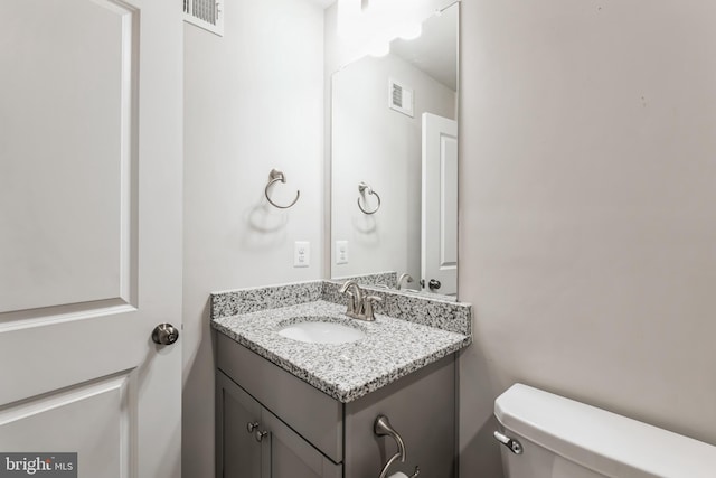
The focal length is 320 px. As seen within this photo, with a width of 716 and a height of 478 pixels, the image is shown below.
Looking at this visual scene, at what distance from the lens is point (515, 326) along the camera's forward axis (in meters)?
0.96

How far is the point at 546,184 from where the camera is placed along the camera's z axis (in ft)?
2.94

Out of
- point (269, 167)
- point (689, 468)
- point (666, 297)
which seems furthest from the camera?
point (269, 167)

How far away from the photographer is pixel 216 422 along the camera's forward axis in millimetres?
1244

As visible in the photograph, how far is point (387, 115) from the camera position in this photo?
1375 millimetres

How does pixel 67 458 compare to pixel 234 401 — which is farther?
pixel 234 401

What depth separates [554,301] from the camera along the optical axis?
2.90ft

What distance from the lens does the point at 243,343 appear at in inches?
40.7

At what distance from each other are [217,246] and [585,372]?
1.26 metres

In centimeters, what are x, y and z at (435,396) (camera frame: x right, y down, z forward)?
(24, 49, 98)

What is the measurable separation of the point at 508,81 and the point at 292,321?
1122mm

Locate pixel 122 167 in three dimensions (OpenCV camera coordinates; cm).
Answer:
(-64, -20, 87)

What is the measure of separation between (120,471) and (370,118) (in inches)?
58.8

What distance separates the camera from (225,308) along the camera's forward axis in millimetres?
1247

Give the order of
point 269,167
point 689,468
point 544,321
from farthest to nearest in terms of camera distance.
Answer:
point 269,167, point 544,321, point 689,468

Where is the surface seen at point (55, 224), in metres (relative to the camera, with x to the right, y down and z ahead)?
(-0.73, -0.04, 0.77)

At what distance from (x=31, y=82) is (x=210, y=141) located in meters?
0.53

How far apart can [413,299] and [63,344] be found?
1.02m

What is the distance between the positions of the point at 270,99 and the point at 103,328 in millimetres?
1052

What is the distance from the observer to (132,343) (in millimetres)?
883

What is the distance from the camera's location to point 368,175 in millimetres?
1453

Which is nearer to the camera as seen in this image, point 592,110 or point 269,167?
point 592,110
